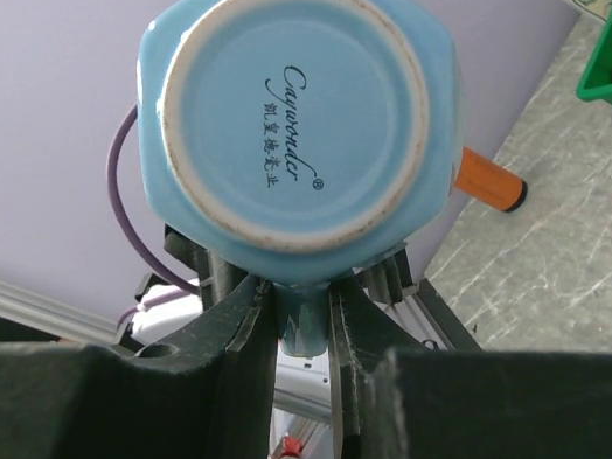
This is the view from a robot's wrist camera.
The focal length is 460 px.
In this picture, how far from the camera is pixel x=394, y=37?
~77 mm

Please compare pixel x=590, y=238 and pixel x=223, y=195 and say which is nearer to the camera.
Pixel x=223, y=195

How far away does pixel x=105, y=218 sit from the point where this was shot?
~759 mm

